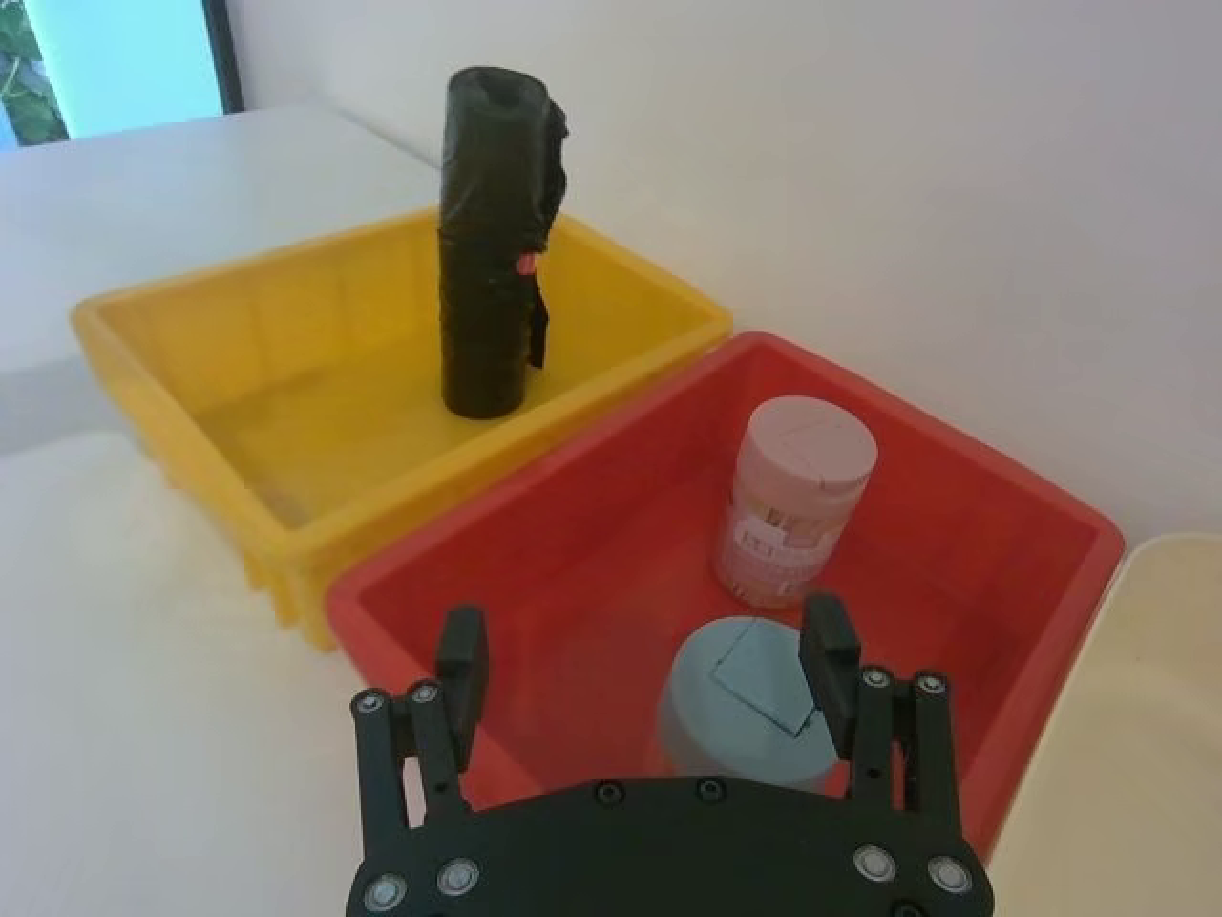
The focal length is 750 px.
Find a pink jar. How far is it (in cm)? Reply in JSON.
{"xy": [808, 457], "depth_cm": 27.3}
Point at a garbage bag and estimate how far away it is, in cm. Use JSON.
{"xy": [503, 172], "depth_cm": 29.9}
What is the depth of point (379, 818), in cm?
12.1
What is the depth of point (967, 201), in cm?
36.4
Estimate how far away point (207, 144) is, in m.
0.593
